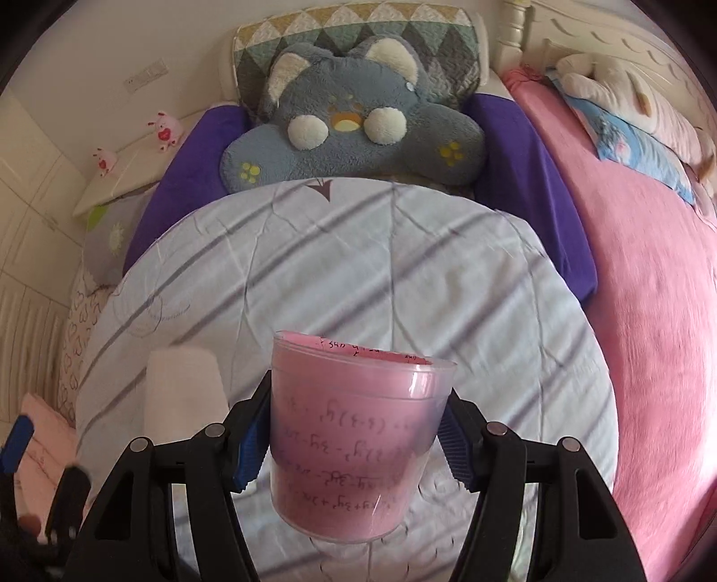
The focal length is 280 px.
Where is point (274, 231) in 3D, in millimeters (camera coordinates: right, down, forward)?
(-65, -64, 221)

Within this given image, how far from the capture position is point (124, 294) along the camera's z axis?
226 mm

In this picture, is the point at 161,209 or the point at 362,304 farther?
the point at 161,209

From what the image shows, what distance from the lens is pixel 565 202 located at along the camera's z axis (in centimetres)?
36.1

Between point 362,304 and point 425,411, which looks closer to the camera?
point 425,411

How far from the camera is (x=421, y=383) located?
0.071 meters

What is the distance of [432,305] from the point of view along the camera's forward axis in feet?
0.602

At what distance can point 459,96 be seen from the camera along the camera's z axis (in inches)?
20.86

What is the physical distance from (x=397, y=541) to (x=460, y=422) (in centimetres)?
13.0

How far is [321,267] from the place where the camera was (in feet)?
0.667

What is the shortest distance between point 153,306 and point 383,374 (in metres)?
0.248

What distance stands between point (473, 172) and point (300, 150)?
411mm

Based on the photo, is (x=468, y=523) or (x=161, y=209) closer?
(x=468, y=523)

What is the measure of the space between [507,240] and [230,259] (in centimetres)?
23.0

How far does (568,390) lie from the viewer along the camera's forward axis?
0.486 feet

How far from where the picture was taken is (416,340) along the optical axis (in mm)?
177

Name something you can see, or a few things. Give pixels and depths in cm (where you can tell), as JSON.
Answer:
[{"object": "grey plush cat cushion", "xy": [350, 130], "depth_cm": 54.3}, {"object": "pink blanket", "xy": [650, 287]}, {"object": "pink cup", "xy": [359, 439], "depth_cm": 6.8}]

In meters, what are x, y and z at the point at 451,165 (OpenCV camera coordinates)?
(0.219, -0.316, 0.531)
